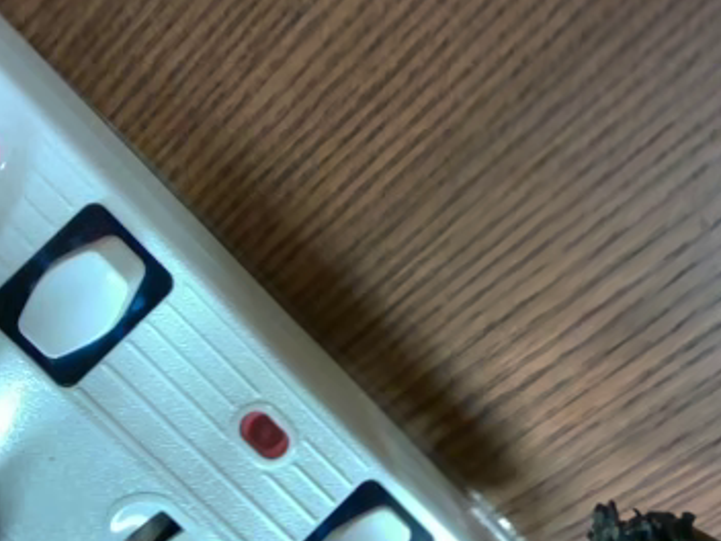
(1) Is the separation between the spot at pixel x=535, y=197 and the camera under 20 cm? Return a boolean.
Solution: True
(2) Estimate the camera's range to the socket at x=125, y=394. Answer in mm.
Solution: Estimated at 87 mm.
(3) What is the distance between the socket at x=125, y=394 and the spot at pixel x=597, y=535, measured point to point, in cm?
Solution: That's roughly 7.7 cm.
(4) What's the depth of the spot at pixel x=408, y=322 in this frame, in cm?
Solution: 10.8 cm, roughly.
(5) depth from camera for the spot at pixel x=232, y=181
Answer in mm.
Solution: Depth: 102 mm.
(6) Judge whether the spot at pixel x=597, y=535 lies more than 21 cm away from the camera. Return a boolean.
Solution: False
